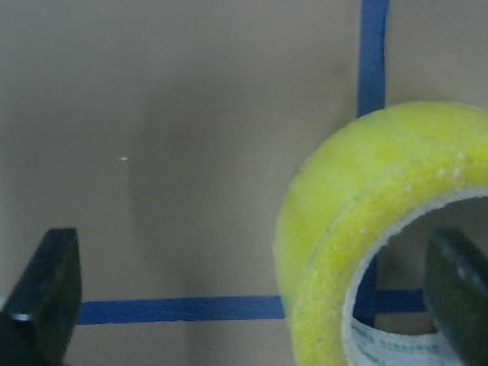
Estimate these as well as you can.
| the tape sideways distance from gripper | 0.046 m right |
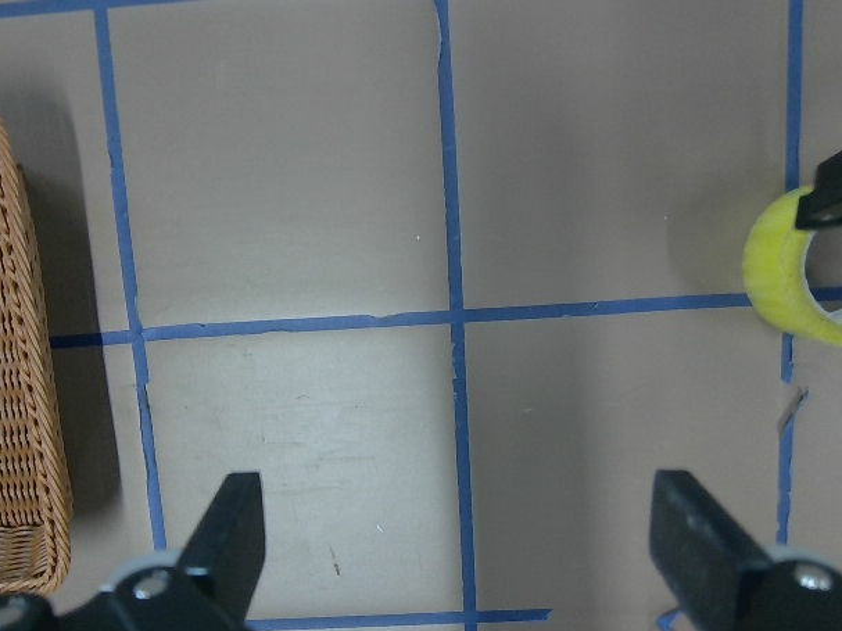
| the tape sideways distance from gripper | 0.222 m right |
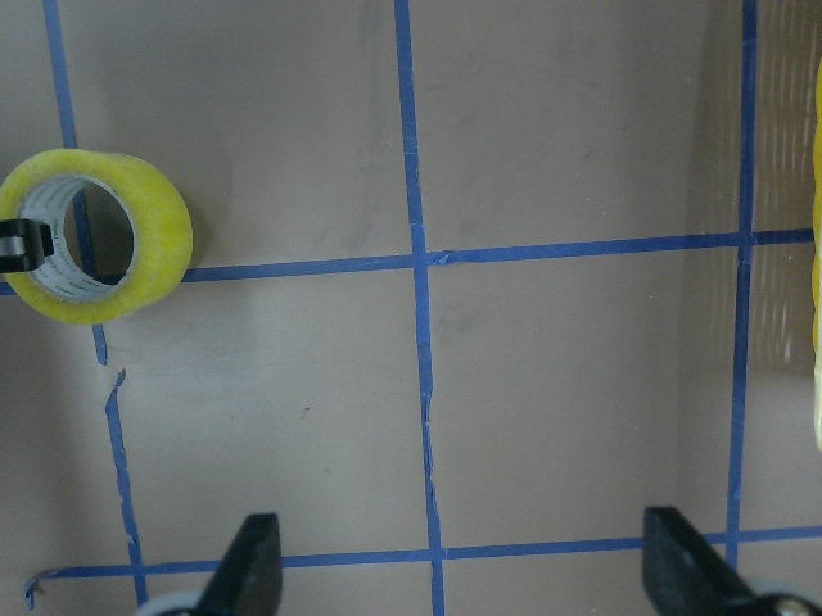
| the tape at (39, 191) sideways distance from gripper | 0.251 m left |
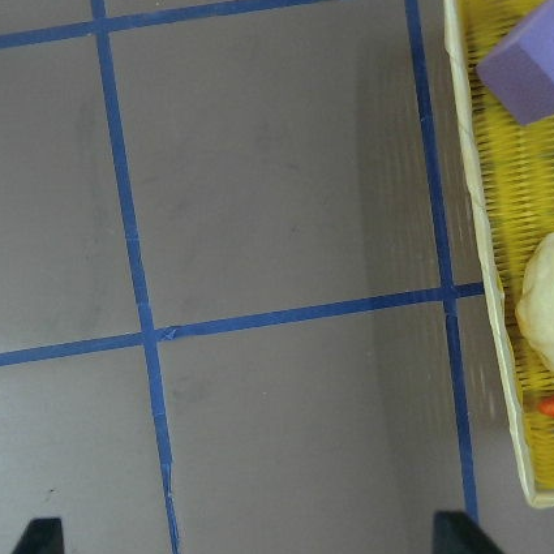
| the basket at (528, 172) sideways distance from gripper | 0.240 m right |
